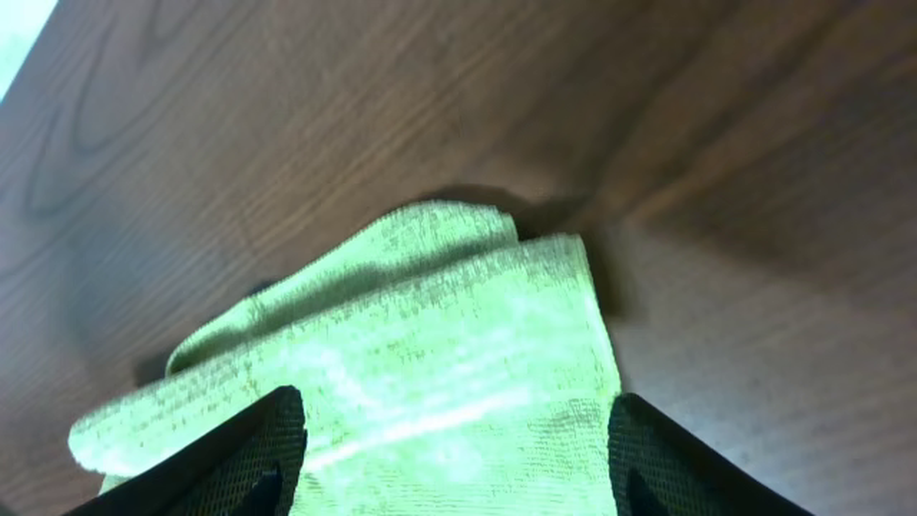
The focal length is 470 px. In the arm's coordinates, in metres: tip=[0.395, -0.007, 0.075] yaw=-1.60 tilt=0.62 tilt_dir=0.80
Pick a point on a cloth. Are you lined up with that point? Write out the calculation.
Cloth: at (431, 334)
Going straight down, the gripper lands at: (556, 352)
Offset right in the picture ≈ -0.045 m
Offset up in the picture ≈ 0.004 m
Picture right, in the arm's axes = (cos(yaw), sin(yaw)) = (cos(-1.60), sin(-1.60)) = (-0.029, -1.000)
Picture up, in the arm's axes = (-sin(yaw), cos(yaw)) = (1.000, -0.029)
Move = offset right * picture right + offset up * picture up = -0.045 * (-0.029, -1.000) + 0.004 * (1.000, -0.029) = (0.005, 0.045) m
Goal = tip + move = (0.395, -0.007) + (0.005, 0.045) = (0.400, 0.038) m
Length of the move = sqrt(0.005^2 + 0.045^2) = 0.045 m
Lined up (within 0.02 m)? 0.045 >= 0.02, so no
